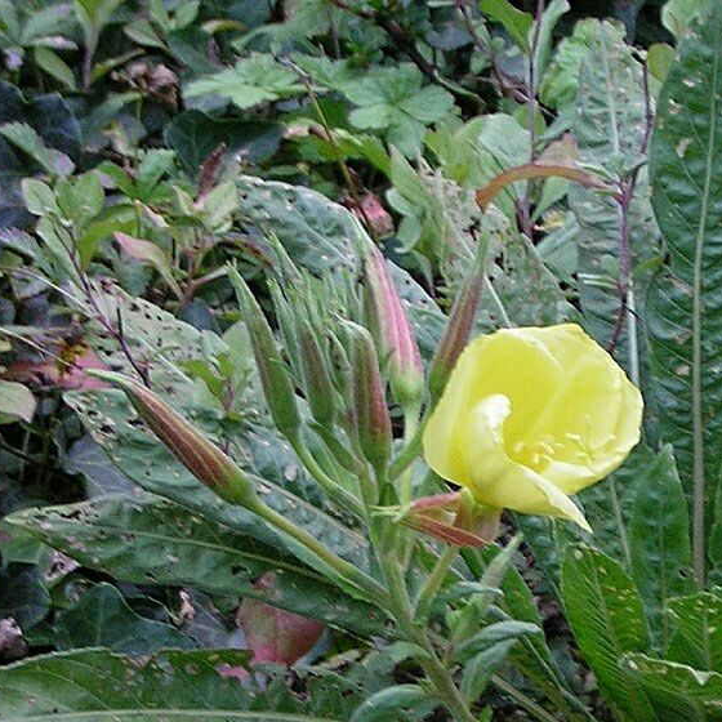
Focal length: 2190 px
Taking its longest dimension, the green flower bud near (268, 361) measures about five centimetres.
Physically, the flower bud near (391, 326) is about five centimetres in length.
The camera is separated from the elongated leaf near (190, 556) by seventy centimetres.
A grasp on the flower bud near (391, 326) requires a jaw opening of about one centimetre.
